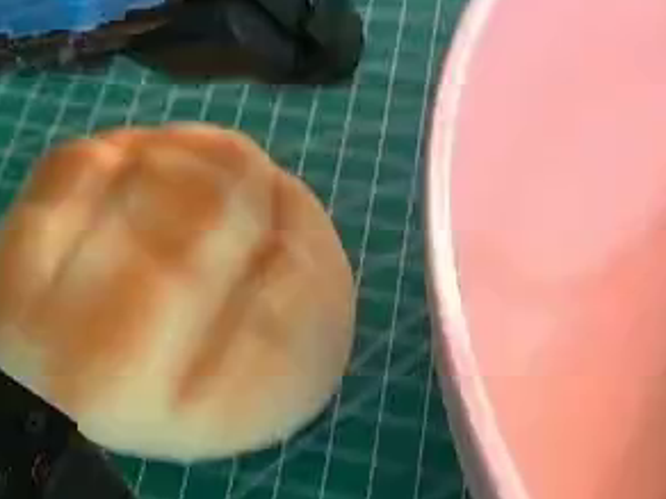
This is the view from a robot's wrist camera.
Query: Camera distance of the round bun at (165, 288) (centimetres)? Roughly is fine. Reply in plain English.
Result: The estimated depth of the round bun at (165, 288) from the camera is 17 centimetres.
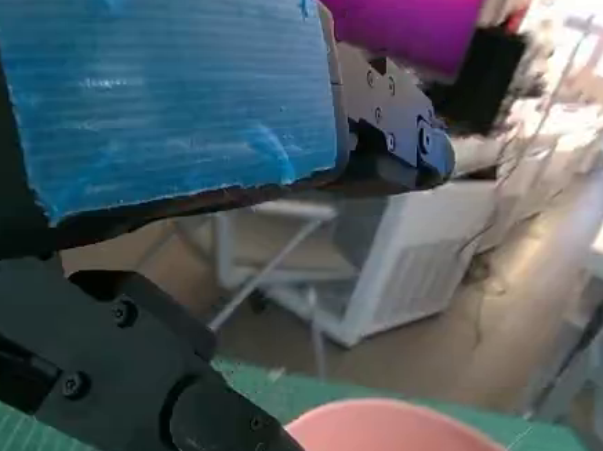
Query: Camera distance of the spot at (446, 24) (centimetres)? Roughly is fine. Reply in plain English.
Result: The estimated depth of the spot at (446, 24) from the camera is 161 centimetres.
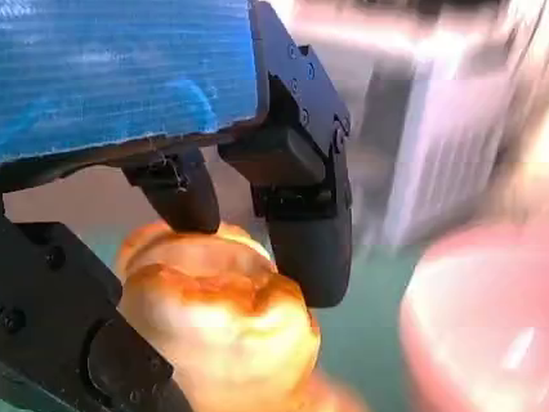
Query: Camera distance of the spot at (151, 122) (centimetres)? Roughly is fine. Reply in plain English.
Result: The estimated depth of the spot at (151, 122) from the camera is 7 centimetres.
